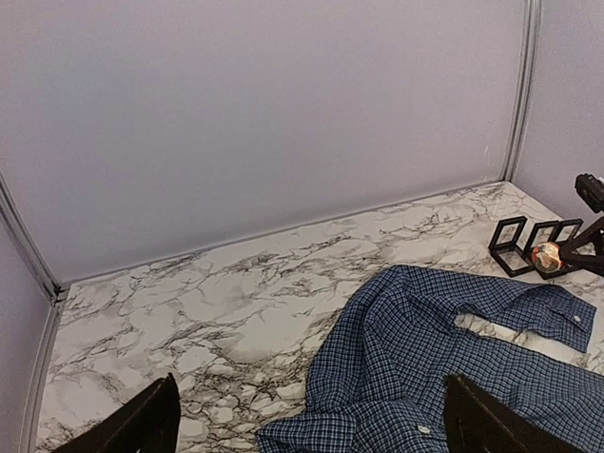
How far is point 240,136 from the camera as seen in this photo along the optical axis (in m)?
0.55

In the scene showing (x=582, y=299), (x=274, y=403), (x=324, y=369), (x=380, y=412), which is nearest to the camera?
(x=380, y=412)

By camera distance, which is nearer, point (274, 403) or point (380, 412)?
point (380, 412)

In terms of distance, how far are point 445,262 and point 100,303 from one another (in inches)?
24.70

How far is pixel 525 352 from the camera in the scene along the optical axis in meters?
0.35

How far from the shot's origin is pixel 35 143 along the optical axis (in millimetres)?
416

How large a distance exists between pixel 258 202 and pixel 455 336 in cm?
42.6

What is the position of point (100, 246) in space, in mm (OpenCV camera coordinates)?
(-405, 38, 558)

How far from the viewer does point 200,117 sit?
1.655 feet

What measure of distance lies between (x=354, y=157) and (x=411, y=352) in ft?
1.30

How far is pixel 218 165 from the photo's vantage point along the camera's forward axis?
0.56m

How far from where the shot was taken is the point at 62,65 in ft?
1.23

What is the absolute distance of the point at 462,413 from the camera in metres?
0.07

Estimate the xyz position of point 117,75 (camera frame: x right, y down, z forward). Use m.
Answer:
(-0.297, -0.243, 0.420)

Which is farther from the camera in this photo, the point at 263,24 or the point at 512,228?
the point at 512,228

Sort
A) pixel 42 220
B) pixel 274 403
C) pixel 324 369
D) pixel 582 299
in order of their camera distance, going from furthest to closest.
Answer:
pixel 42 220 → pixel 582 299 → pixel 324 369 → pixel 274 403

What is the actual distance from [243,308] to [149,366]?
169 millimetres

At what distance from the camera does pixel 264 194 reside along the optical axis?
0.62 meters

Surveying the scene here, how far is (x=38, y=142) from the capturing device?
0.42 meters

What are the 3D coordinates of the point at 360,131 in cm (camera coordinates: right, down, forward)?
(11.4, -18.7, 60.8)

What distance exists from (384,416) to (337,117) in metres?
0.50

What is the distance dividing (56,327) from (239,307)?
1.178 feet

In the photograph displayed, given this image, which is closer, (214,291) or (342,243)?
(214,291)
